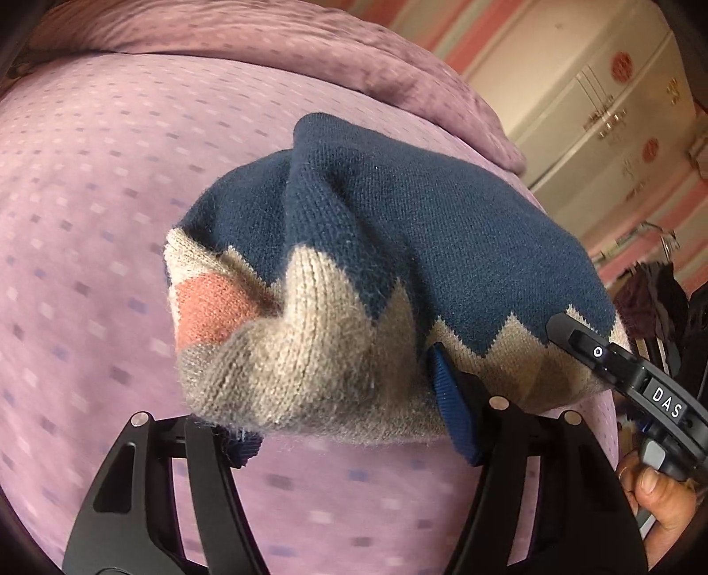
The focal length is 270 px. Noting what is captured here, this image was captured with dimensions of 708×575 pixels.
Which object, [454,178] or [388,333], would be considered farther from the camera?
[454,178]

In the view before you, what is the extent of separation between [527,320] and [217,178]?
0.26m

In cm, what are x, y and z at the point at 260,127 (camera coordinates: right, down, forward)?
(-11.4, -19.2, 28.3)

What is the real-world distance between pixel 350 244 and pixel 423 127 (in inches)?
25.39

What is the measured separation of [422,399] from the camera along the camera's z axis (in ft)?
0.33

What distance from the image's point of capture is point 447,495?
146 mm

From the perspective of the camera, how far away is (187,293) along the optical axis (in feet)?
0.27

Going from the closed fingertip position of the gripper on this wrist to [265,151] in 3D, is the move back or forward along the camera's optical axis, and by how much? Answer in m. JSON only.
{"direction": "forward", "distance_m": 0.131}

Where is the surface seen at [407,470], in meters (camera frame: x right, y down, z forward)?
(0.035, 0.124, 0.147)

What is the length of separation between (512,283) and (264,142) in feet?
0.93

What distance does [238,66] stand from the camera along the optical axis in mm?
375

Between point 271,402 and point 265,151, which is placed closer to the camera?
point 271,402

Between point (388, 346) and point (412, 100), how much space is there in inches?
28.33

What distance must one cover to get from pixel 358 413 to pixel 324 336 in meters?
0.03

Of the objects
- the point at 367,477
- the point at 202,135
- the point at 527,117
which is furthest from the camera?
the point at 527,117

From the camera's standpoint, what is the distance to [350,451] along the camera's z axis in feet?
0.47

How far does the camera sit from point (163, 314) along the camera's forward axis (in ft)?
0.44

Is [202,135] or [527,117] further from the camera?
[527,117]

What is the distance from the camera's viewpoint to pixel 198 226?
105mm

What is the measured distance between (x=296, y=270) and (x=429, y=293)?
5.9 centimetres

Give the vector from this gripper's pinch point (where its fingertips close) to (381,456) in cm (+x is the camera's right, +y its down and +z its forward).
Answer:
(1.7, 7.4, 1.7)

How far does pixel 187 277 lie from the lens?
87 millimetres

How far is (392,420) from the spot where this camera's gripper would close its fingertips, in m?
0.04

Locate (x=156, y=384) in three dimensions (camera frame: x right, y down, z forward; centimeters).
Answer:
(-10.7, 5.5, 11.2)

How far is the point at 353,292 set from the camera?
84mm

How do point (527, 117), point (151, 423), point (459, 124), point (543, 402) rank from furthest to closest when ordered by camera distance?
point (527, 117)
point (459, 124)
point (543, 402)
point (151, 423)

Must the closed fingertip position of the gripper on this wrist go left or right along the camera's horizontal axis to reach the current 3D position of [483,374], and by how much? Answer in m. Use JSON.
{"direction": "right", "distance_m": 0.059}
